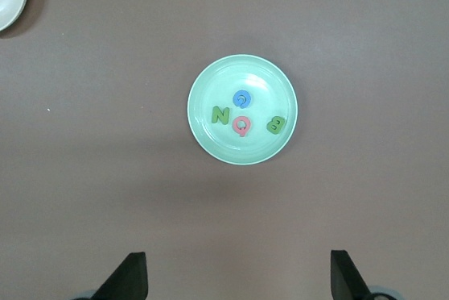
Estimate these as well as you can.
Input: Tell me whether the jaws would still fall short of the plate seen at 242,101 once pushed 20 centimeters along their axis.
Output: yes
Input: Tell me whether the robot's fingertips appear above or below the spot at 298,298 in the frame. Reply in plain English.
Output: In the frame, the robot's fingertips are above the spot at 298,298.
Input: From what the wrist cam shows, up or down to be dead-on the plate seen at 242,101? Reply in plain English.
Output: Up, in the camera frame.
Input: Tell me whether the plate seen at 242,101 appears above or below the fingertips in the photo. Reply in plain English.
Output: In the photo, the plate seen at 242,101 is above the fingertips.
